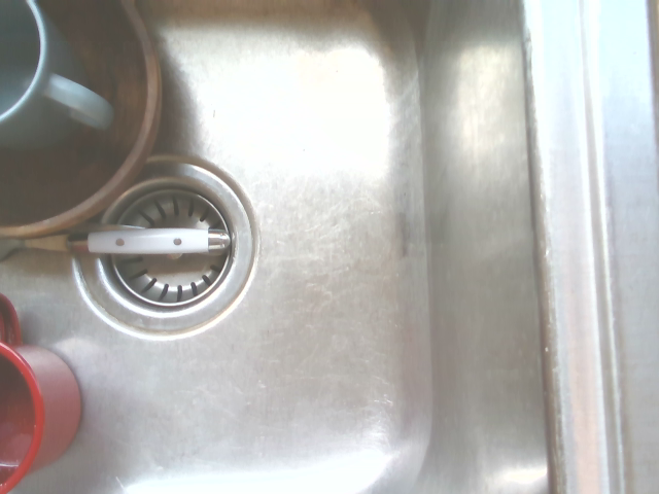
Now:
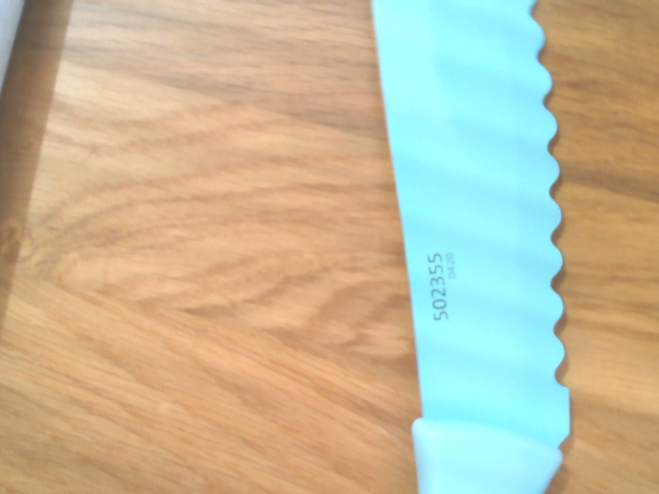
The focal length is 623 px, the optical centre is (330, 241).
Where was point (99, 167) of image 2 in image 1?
out of view
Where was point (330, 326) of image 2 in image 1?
out of view
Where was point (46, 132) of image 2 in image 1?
out of view
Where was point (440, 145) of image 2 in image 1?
out of view
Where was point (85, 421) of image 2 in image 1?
out of view
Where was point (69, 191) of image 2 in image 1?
out of view
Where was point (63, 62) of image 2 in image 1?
out of view
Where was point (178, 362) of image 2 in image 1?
out of view
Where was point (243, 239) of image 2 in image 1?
out of view
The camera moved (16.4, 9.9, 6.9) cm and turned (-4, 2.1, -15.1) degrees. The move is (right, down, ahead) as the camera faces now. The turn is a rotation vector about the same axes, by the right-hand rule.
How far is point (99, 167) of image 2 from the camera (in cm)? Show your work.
Same point in image 1: out of view, so can't triangulate
Estimated depth: about 14.0 cm
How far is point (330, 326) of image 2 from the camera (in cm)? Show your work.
Same point in image 1: out of view, so can't triangulate
Estimated depth: about 14.2 cm
